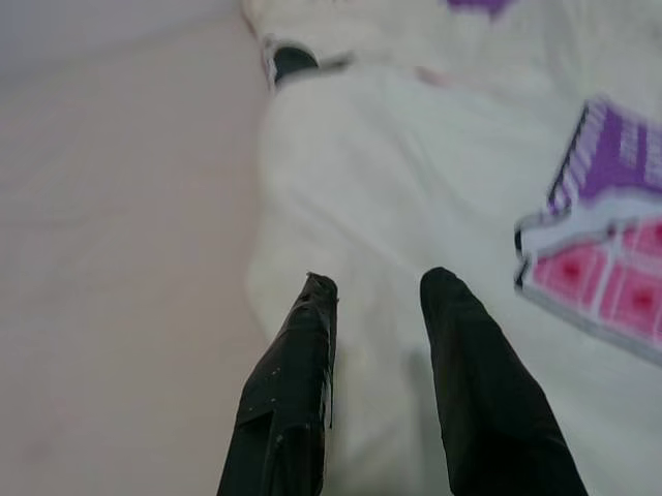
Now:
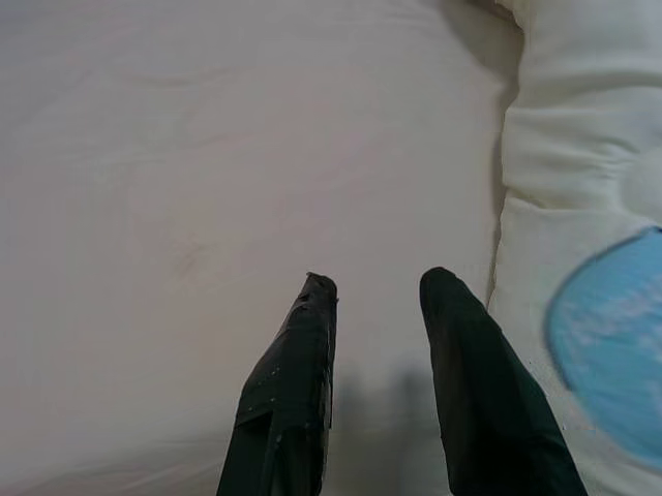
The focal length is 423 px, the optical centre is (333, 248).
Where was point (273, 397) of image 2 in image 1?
on the gripper
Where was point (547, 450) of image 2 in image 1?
on the gripper
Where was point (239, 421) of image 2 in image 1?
on the gripper
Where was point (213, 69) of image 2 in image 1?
[111, 205]
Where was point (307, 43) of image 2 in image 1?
[200, 178]
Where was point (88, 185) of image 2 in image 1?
out of view
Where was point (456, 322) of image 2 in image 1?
on the gripper
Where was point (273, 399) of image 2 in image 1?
on the gripper
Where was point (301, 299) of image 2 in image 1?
on the gripper
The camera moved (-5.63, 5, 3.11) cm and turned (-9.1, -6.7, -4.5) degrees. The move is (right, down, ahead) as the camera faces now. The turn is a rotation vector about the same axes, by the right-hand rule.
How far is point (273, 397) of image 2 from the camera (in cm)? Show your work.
In image 1: it moves with the camera, so can't triangulate
Estimated depth ≈ 6.5 cm
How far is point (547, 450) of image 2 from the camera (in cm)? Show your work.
In image 1: it moves with the camera, so can't triangulate
Estimated depth ≈ 5.9 cm
